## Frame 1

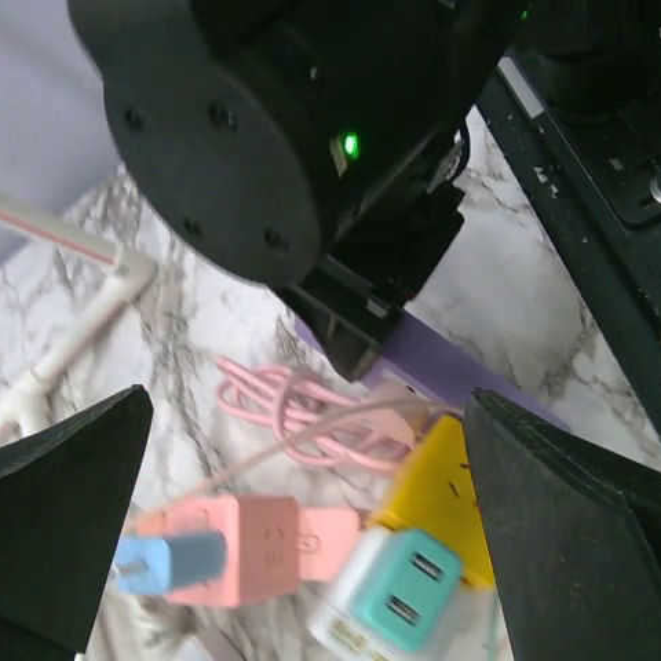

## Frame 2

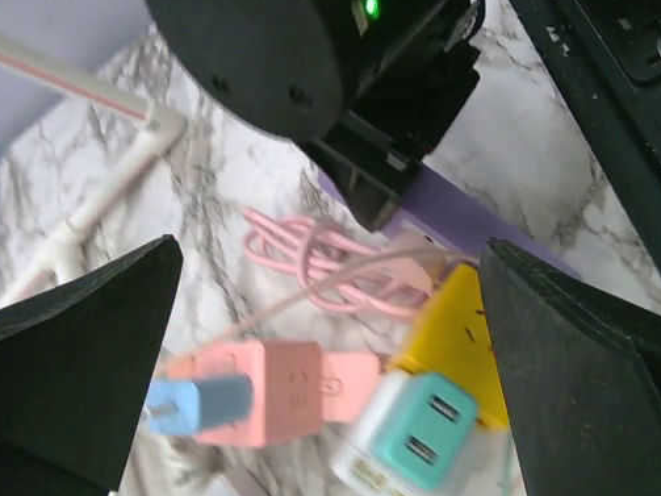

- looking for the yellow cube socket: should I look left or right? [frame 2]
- Right.
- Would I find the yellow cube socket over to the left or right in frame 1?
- Right.
